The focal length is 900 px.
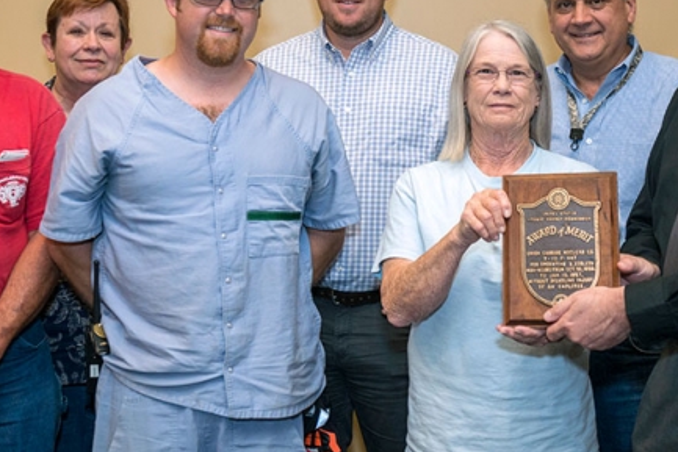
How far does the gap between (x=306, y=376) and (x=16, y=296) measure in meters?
0.83

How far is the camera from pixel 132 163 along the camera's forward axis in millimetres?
2243

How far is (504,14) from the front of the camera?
4.02 m

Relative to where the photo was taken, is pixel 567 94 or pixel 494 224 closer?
pixel 494 224

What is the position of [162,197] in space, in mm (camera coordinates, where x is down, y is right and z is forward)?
(-71, -445, 2266)

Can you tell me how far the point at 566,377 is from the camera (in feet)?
7.30

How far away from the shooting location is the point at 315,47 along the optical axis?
3202 mm

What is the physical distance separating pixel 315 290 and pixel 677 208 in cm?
126

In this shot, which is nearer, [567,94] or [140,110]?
[140,110]

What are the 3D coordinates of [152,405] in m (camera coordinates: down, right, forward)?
(0.45, -0.46, 2.27)

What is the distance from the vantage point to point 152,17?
4.02 m

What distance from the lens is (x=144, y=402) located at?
7.46 ft

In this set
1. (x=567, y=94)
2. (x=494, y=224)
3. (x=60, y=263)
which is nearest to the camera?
(x=494, y=224)

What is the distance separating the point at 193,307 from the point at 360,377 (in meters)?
0.87

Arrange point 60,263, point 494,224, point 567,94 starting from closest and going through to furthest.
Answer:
point 494,224 → point 60,263 → point 567,94

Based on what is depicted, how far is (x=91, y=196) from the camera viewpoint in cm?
231

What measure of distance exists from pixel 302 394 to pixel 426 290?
472 millimetres

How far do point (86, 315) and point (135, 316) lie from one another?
0.63 metres

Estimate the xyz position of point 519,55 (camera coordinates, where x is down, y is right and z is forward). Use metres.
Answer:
(-0.44, 0.47, 2.32)

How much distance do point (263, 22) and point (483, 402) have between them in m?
2.41

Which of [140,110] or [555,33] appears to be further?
[555,33]

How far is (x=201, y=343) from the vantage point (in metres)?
2.26

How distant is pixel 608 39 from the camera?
9.51 feet
